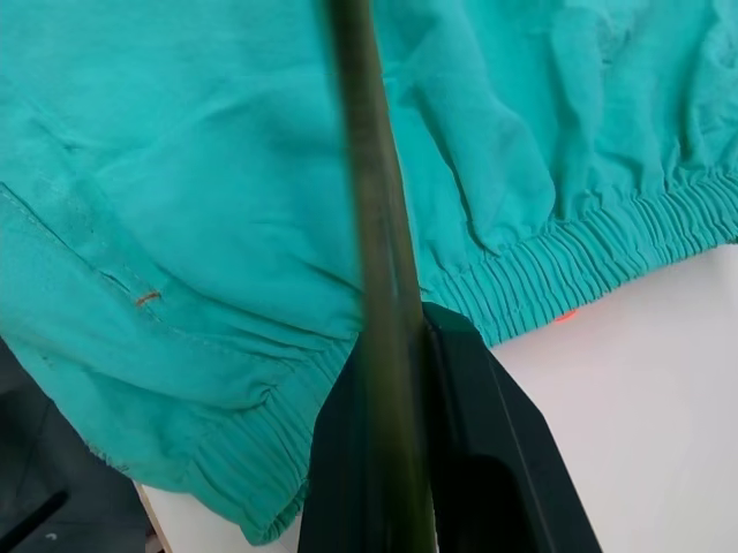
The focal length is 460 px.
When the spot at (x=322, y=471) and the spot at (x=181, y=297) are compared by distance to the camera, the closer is the spot at (x=322, y=471).
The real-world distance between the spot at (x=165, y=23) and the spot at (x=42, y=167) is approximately 4.9 centimetres.
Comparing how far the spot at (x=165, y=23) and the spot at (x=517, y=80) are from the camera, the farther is the spot at (x=517, y=80).
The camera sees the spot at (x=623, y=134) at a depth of 15.3 centimetres.
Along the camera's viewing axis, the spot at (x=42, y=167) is 11.3 centimetres out.
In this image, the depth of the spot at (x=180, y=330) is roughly 11.0 centimetres.
